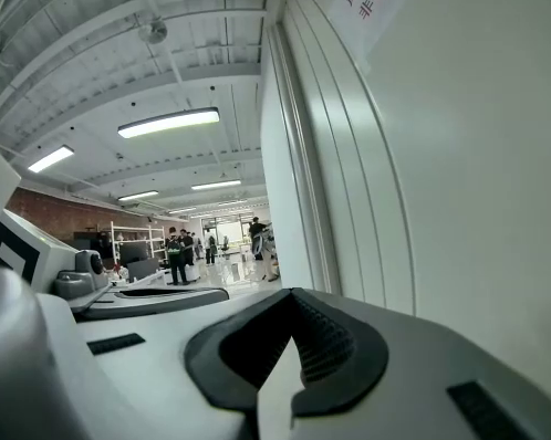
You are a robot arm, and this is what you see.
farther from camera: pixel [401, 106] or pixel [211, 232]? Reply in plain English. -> Looking at pixel [401, 106] and pixel [211, 232], the one further back is pixel [211, 232].
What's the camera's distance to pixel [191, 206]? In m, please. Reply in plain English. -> The camera sees pixel [191, 206] at a depth of 3.17 m.
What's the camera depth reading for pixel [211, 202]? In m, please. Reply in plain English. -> Pixel [211, 202] has a depth from the camera of 3.08 m.
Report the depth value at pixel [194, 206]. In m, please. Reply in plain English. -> The scene depth at pixel [194, 206] is 3.15 m.
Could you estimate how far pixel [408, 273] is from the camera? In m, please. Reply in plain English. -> Pixel [408, 273] is at a depth of 0.22 m.
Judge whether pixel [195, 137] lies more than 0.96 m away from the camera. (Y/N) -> Y.
